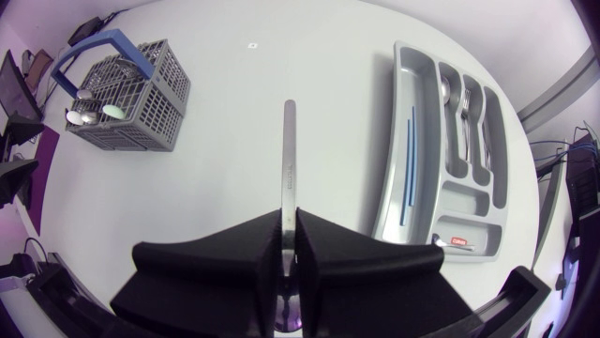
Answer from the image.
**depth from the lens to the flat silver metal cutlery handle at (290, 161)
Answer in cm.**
10.4 cm

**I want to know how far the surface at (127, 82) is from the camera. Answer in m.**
0.229 m

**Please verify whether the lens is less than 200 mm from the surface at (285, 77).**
no

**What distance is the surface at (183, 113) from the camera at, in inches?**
12.8 in

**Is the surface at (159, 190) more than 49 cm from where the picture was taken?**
no

